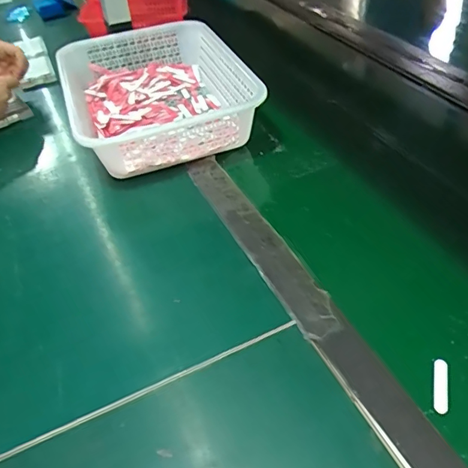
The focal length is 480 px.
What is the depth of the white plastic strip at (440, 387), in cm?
41.1
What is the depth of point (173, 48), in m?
0.712
